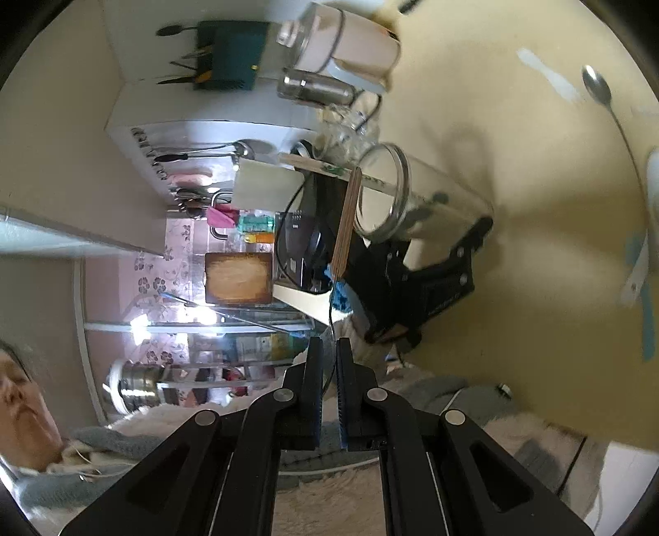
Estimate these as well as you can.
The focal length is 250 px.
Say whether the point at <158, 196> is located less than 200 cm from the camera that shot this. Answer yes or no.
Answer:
Yes
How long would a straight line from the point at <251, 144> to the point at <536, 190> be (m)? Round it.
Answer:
0.75 m
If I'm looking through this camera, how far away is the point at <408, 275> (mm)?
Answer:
247 mm
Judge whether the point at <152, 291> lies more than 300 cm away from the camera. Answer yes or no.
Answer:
No
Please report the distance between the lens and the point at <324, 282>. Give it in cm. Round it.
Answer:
61 cm
